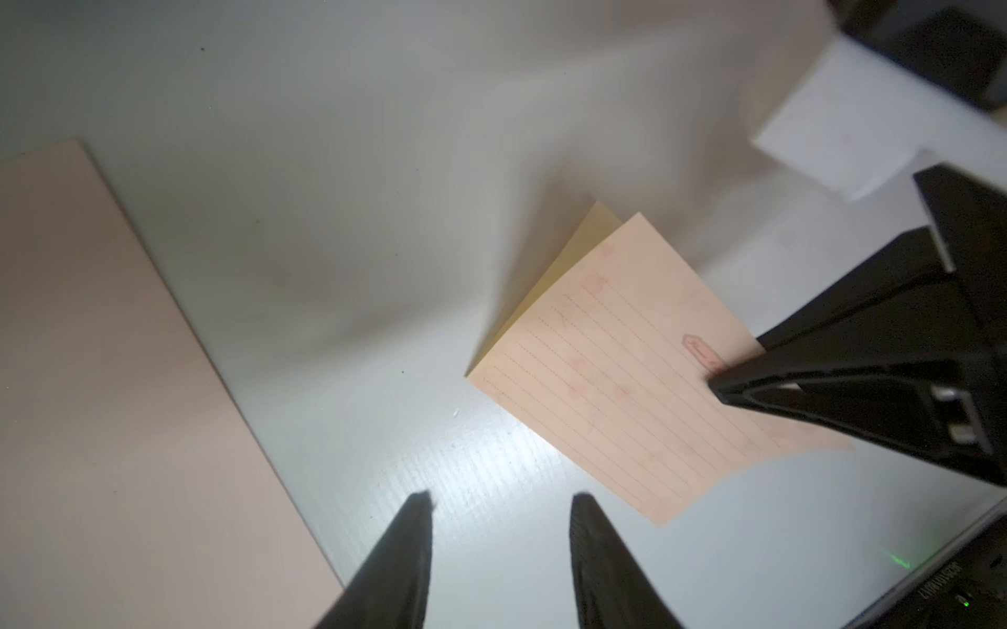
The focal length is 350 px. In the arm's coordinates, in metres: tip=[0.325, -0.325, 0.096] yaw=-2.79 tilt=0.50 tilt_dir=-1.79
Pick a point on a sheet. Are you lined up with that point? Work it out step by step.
Sheet: at (616, 370)
Where the gripper would land: (455, 413)
Offset right in the picture ≈ 0.073 m
Offset up in the picture ≈ 0.020 m
Picture right, in the arm's axes = (cos(yaw), sin(yaw)) = (cos(-2.79), sin(-2.79)) = (-0.939, -0.344)
Picture up, in the arm's axes = (-sin(yaw), cos(yaw)) = (0.344, -0.939)
Move = offset right × picture right + offset up × picture up = 0.073 × (-0.939, -0.344) + 0.020 × (0.344, -0.939) = (-0.062, -0.044) m
Target = tip + move = (0.325, -0.325) + (-0.062, -0.044) = (0.263, -0.369) m
Length of the move = √((-0.062)² + (-0.044)²) = 0.076 m
Lined up (within 0.02 m)? 0.076 ≥ 0.02, so no
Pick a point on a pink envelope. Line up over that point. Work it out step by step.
Pink envelope: at (109, 382)
Where the gripper would land: (455, 413)
Offset right in the picture ≈ -0.133 m
Offset up in the picture ≈ 0.022 m
Picture right, in the arm's axes = (cos(yaw), sin(yaw)) = (cos(-2.79), sin(-2.79)) = (-0.939, -0.344)
Picture up, in the arm's axes = (-sin(yaw), cos(yaw)) = (0.344, -0.939)
Move = offset right × picture right + offset up × picture up = -0.133 × (-0.939, -0.344) + 0.022 × (0.344, -0.939) = (0.132, 0.025) m
Target = tip + move = (0.325, -0.325) + (0.132, 0.025) = (0.457, -0.300) m
Length of the move = √(0.132² + 0.025²) = 0.134 m
Already lined up (within 0.02 m)? 0.134 ≥ 0.02, so no
